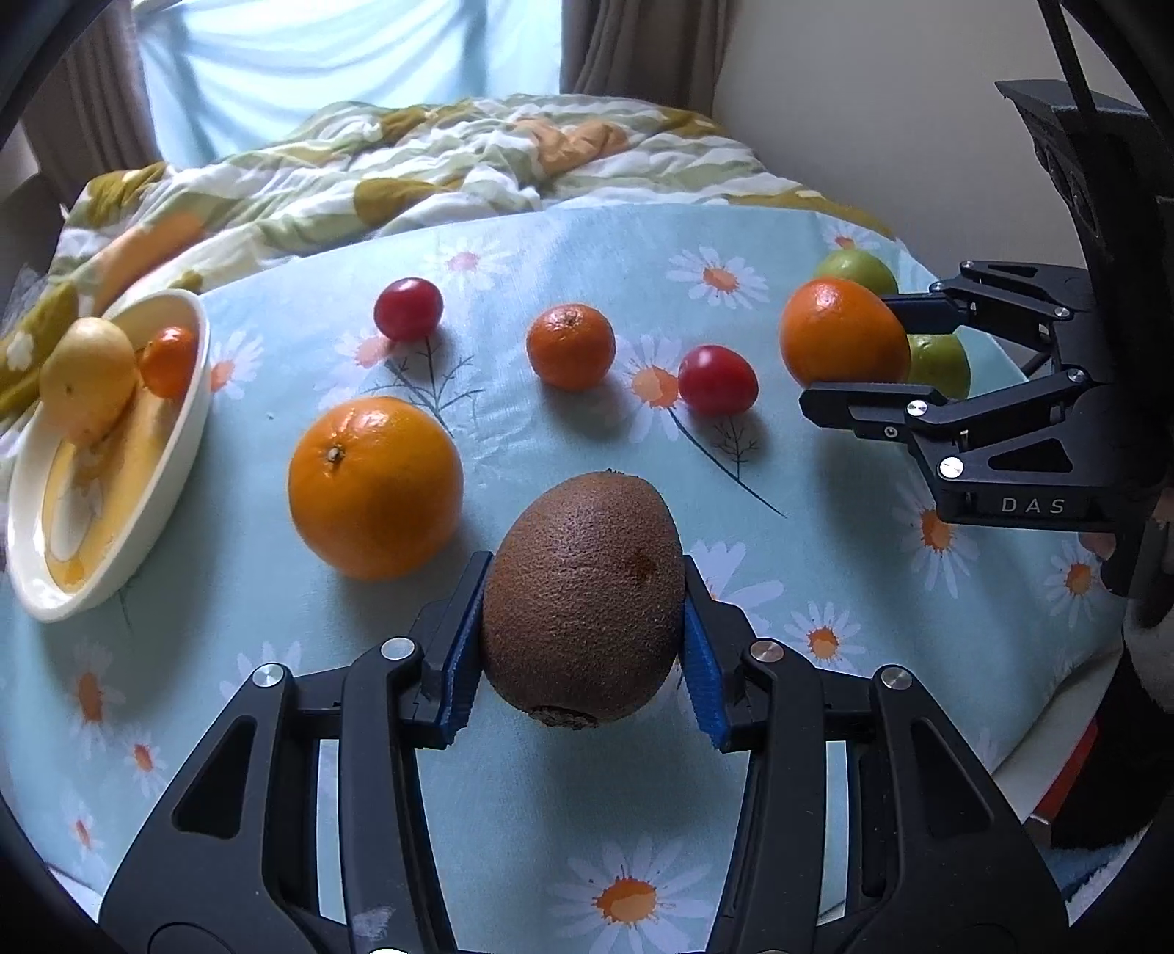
Can I get the width of the mandarin near (571, 345) (centimetres)? No need to be exact. Number only.
4
The brown kiwi near (584, 602) and the mandarin near (571, 345): distance (centimetres)? No need to be exact. Number only.
11
